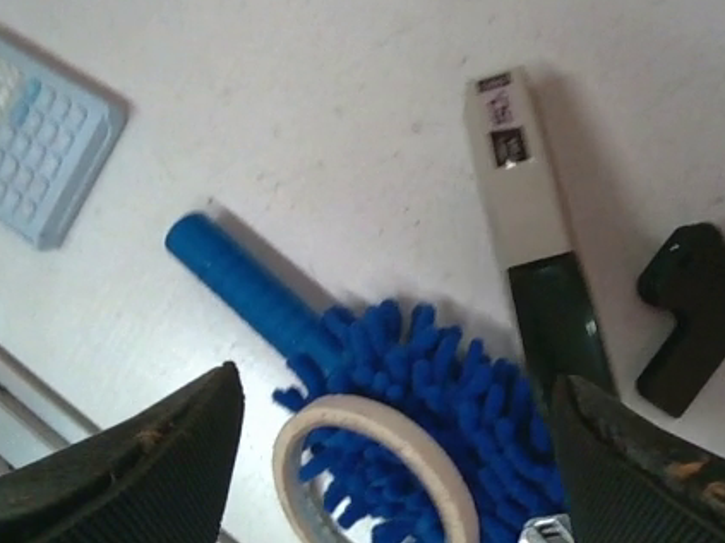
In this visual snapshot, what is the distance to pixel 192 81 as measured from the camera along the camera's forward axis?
0.34 metres

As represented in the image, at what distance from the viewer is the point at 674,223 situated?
27.0cm

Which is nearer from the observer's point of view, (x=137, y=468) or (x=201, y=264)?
(x=137, y=468)

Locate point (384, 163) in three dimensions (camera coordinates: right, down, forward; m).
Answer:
(0.010, -0.048, 0.308)

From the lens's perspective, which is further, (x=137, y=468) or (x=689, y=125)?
(x=689, y=125)

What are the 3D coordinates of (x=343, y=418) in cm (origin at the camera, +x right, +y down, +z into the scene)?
(-0.7, 5.5, 24.9)

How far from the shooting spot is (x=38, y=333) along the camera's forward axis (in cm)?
35.2

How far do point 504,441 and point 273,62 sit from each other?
0.21m

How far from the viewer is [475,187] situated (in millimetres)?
295

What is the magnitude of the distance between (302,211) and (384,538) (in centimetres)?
14.8

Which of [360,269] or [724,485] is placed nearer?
[724,485]

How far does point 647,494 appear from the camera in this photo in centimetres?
9.1

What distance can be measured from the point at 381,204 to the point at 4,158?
193 millimetres

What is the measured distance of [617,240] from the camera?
0.28 meters

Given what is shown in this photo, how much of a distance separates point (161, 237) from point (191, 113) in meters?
0.06

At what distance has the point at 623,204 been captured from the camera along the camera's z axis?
0.28 metres

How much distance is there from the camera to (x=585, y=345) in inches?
8.66

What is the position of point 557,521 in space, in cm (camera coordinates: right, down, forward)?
(7.0, 8.9, 23.4)

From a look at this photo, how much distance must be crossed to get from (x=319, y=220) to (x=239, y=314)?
0.06 meters

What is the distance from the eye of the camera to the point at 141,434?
10.4cm

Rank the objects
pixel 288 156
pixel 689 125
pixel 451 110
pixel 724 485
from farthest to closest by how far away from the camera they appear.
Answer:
pixel 288 156
pixel 451 110
pixel 689 125
pixel 724 485

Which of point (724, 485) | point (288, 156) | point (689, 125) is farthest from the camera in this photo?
point (288, 156)

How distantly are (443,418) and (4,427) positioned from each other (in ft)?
0.77
